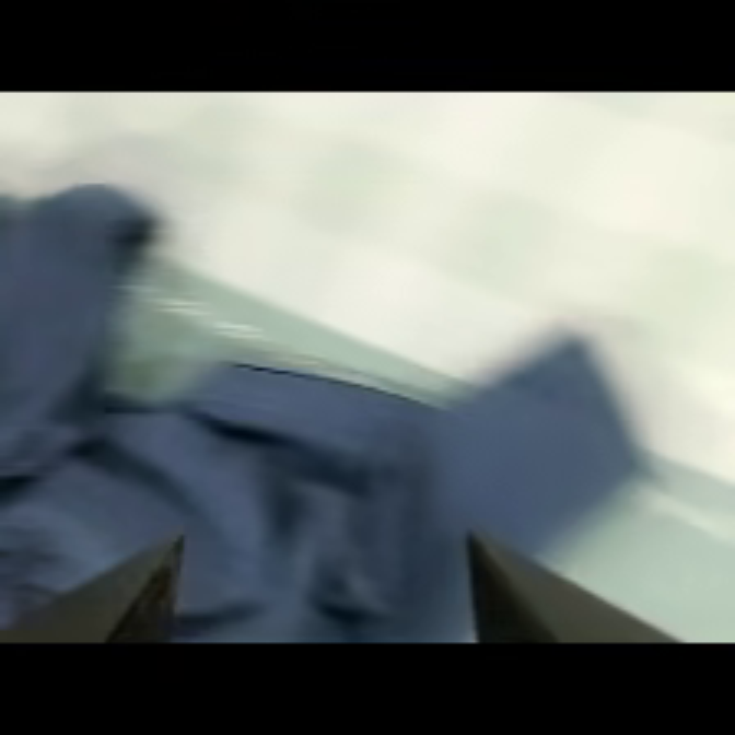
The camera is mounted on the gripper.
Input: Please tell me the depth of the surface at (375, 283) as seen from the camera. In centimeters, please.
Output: It's about 35.1cm away.
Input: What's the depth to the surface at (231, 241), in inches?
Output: About 14.9in from the camera.
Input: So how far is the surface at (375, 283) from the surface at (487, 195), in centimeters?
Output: Roughly 6.3cm.
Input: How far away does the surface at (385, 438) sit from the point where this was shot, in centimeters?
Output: 35.2cm, roughly.
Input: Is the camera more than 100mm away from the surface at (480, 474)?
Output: Yep.
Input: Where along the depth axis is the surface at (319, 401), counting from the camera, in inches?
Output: Depth: 14.1in.
